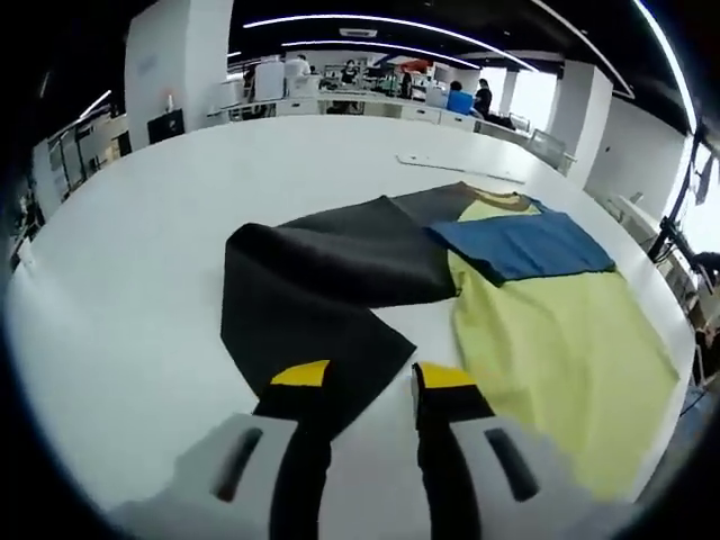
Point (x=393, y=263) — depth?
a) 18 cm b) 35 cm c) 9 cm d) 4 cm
a)
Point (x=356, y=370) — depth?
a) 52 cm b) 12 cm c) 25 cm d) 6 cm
b)
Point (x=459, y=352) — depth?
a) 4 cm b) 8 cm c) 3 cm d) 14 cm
d)
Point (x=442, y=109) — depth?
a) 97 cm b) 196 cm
b)
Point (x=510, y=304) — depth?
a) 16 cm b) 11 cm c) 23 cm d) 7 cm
a)
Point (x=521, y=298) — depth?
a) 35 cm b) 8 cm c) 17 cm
c)
